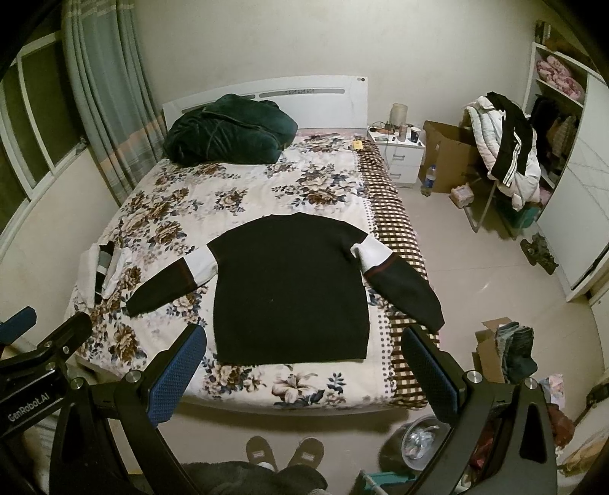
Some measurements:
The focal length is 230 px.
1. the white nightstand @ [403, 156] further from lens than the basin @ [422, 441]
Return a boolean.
True
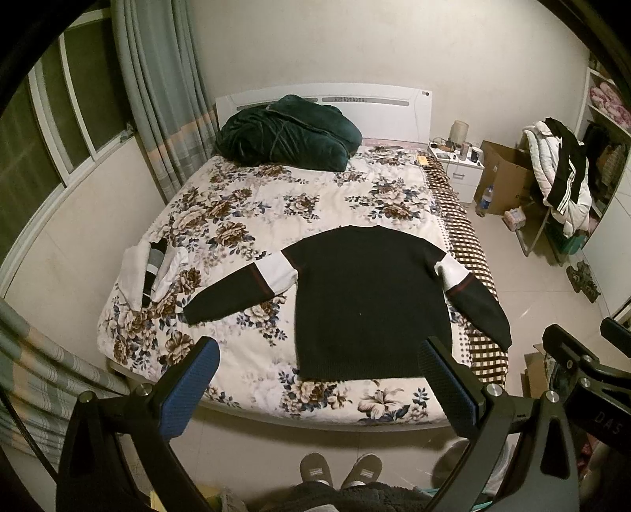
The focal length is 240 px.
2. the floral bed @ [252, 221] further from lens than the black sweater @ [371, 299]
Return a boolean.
True
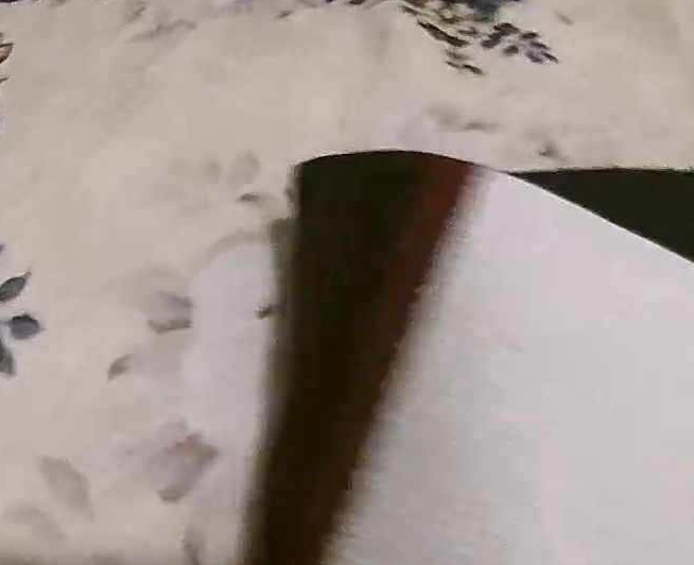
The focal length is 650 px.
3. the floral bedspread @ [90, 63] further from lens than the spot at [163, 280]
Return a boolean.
True
